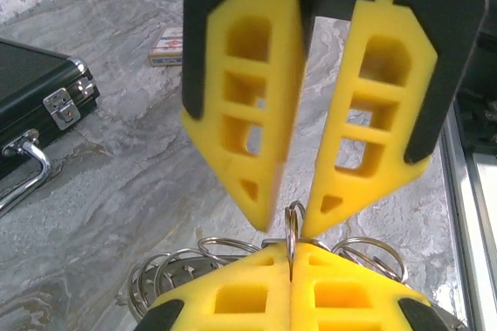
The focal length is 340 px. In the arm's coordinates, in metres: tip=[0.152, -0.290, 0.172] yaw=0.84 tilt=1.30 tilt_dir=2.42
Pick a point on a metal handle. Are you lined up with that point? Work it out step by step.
Metal handle: at (22, 146)
Spot straight below the gripper: below the picture
Offset right in the picture ≈ -0.257 m
Offset up in the picture ≈ 0.188 m
Picture right, in the arm's axes = (cos(yaw), sin(yaw)) = (cos(0.84), sin(0.84)) = (0.667, 0.745)
Picture up, in the arm's axes = (-sin(yaw), cos(yaw)) = (-0.745, 0.667)
Move = offset right × picture right + offset up × picture up = -0.257 × (0.667, 0.745) + 0.188 × (-0.745, 0.667) = (-0.311, -0.066) m
New position = tip + move = (0.152, -0.290) + (-0.311, -0.066) = (-0.159, -0.356) m
Length of the move = √((-0.311)² + (-0.066)²) = 0.318 m
Lined up (within 0.02 m)? 0.318 ≥ 0.02, so no
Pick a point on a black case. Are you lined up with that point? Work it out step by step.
Black case: at (49, 91)
Spot straight below the gripper: below the picture
Offset right in the picture ≈ -0.244 m
Offset up in the picture ≈ 0.239 m
Picture right, in the arm's axes = (cos(yaw), sin(yaw)) = (cos(0.84), sin(0.84)) = (0.667, 0.745)
Picture up, in the arm's axes = (-sin(yaw), cos(yaw)) = (-0.745, 0.667)
Move = offset right × picture right + offset up × picture up = -0.244 × (0.667, 0.745) + 0.239 × (-0.745, 0.667) = (-0.341, -0.022) m
New position = tip + move = (0.152, -0.290) + (-0.341, -0.022) = (-0.189, -0.312) m
Length of the move = √((-0.341)² + (-0.022)²) = 0.342 m
Lined up (within 0.02 m)? 0.342 ≥ 0.02, so no
